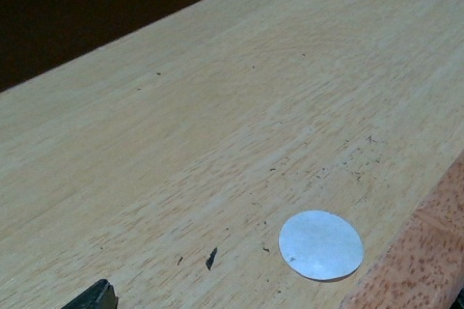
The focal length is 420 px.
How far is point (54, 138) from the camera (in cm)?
14.2
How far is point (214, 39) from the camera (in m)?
0.189
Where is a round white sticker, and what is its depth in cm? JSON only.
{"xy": [322, 244], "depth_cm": 11.9}
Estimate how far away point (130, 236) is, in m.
0.119
